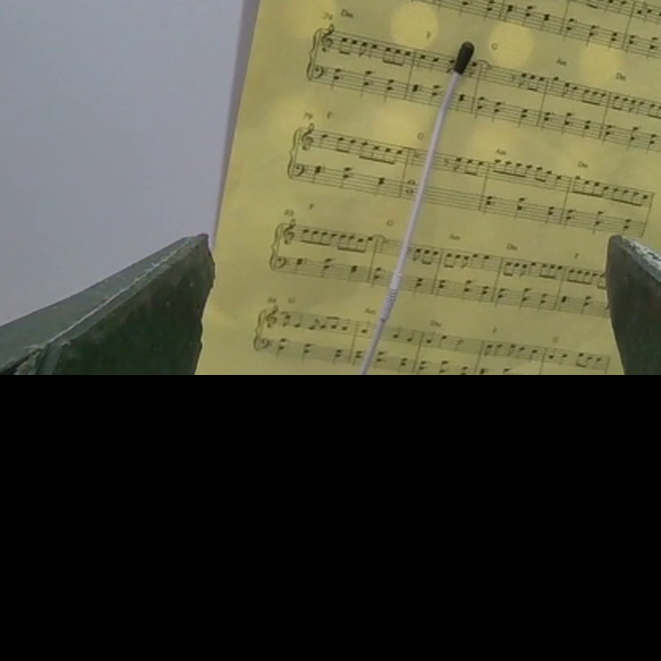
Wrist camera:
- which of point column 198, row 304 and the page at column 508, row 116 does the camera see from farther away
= page at column 508, row 116
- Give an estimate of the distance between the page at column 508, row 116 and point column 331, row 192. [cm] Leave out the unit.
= 8
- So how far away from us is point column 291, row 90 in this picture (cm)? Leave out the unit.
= 27
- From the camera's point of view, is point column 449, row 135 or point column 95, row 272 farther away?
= point column 95, row 272
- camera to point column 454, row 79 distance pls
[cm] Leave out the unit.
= 27
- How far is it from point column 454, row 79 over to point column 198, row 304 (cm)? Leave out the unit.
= 16
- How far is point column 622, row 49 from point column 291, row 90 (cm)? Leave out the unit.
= 14
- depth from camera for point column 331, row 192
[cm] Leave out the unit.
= 28
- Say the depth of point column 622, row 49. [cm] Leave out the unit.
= 28
